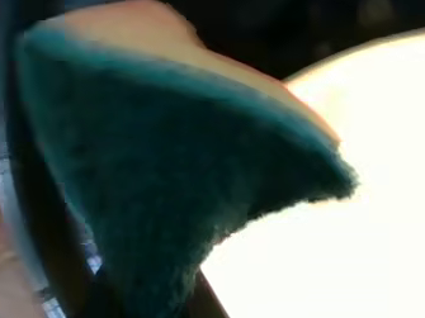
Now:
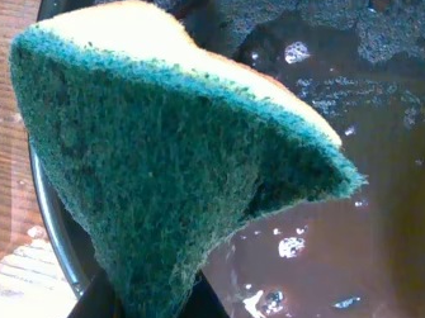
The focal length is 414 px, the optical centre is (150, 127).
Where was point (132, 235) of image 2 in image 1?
moved
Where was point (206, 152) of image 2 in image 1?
moved
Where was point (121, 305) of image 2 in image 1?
on the gripper
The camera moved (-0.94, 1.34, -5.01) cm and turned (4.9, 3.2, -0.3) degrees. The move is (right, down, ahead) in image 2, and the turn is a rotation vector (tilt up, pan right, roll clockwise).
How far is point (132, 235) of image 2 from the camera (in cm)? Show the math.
In image 1: it moved, so can't triangulate
Depth ≈ 7.0 cm
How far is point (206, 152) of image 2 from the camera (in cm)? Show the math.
In image 1: it moved, so can't triangulate
Depth ≈ 6.6 cm
